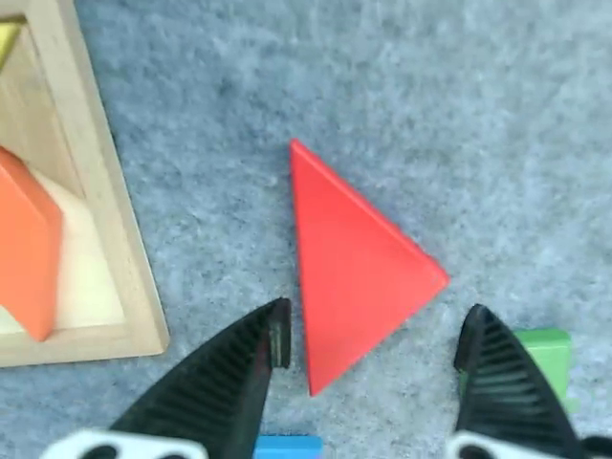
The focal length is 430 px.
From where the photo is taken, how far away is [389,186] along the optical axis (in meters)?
0.134

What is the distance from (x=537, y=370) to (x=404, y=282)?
0.164 feet

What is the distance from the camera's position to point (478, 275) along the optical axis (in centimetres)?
14.6

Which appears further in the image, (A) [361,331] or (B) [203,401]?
(A) [361,331]

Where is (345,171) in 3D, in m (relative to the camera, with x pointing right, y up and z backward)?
(0.009, 0.018, -0.133)

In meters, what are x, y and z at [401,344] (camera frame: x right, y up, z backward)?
(0.031, -0.042, -0.157)

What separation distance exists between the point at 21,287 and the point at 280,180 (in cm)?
9.0

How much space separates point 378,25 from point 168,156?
0.236 ft

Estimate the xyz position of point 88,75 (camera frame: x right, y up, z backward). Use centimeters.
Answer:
(-6.4, 4.3, -12.1)

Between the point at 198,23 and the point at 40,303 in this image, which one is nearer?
the point at 198,23

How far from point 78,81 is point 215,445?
0.100m

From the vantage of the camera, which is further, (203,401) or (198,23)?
(198,23)

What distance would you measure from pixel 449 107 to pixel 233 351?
3.52 inches

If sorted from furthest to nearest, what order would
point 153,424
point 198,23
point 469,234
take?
point 469,234 → point 198,23 → point 153,424

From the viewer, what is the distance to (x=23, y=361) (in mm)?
154

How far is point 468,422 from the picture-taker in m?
0.080

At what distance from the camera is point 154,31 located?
12.0 centimetres

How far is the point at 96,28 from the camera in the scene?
120mm

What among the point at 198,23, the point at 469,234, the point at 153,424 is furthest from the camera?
the point at 469,234

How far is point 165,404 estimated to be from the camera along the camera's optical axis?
0.084 m

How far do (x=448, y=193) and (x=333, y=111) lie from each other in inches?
1.73

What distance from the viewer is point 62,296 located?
0.492 feet

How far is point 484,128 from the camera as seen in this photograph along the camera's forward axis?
0.417 feet
